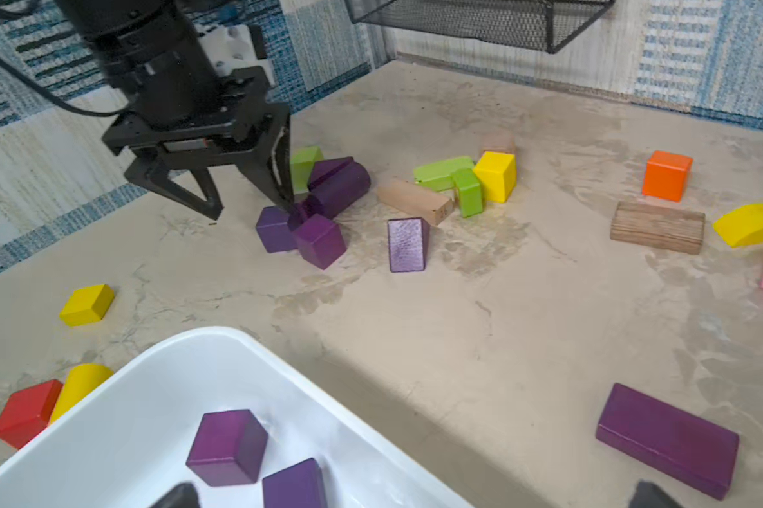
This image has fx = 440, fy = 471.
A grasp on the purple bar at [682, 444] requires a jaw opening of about 3.1 centimetres.
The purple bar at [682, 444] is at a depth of 21.4 centimetres.
